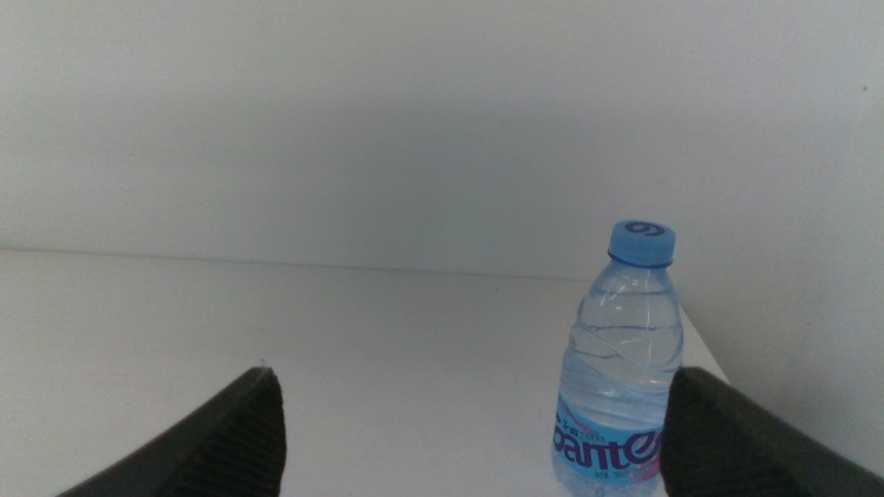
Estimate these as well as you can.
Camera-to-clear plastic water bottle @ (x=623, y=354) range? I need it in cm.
32.5
